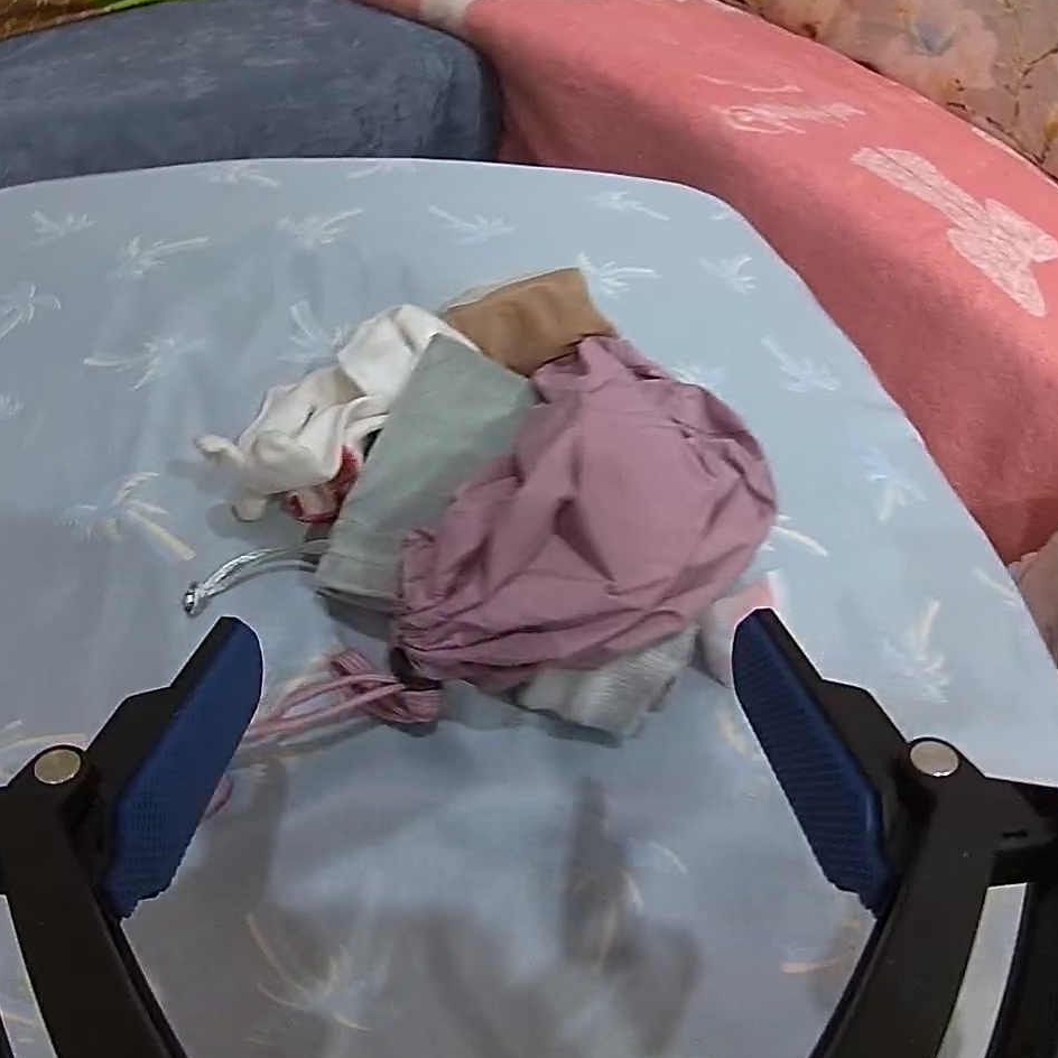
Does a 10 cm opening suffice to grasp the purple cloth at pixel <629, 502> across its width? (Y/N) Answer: Y
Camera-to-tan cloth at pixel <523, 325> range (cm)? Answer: 26.1 cm
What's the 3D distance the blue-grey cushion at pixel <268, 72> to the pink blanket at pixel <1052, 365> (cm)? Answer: 71.4 cm
